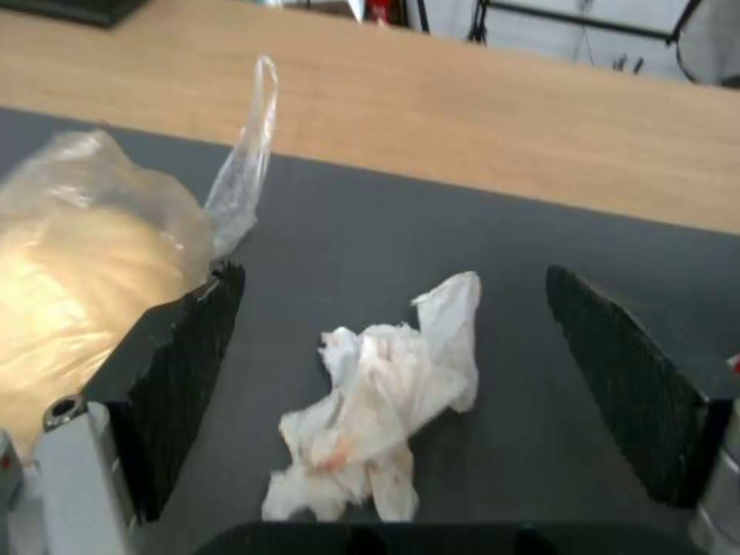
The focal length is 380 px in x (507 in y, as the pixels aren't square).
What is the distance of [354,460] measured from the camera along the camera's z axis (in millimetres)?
128

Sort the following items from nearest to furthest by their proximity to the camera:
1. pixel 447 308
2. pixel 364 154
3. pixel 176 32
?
pixel 447 308, pixel 364 154, pixel 176 32

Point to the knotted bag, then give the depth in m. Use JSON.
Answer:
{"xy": [92, 253], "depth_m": 0.123}

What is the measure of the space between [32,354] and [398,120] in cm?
25.6

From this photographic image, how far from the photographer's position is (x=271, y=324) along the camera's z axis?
0.585 ft

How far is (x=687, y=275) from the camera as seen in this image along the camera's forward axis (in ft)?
0.770

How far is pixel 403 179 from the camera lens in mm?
258

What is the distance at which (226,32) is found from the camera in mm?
365

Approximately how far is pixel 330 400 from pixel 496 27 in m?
2.821

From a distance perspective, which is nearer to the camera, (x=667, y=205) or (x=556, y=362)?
(x=556, y=362)

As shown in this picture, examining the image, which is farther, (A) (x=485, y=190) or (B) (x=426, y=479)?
(A) (x=485, y=190)

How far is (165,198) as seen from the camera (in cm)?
15.0

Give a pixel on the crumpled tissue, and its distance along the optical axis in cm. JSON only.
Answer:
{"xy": [386, 401], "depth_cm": 13.2}

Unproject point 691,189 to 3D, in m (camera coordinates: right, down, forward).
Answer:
(0.254, -0.050, 0.298)

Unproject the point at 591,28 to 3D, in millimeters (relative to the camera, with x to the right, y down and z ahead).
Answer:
(1426, -1192, 2441)

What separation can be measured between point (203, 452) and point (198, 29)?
13.14 inches

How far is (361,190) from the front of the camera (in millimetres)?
245

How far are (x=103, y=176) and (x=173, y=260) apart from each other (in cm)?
3.1

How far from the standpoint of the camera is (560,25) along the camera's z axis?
246.4cm
